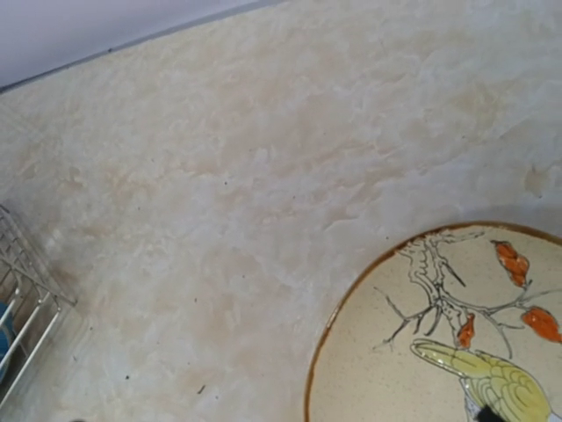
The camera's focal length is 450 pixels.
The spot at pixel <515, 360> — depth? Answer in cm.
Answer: 22.4 centimetres
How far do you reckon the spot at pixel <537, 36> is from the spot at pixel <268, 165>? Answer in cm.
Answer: 24.6 centimetres
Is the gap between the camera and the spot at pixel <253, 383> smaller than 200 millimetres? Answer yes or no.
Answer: No
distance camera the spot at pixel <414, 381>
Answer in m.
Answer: 0.249 metres
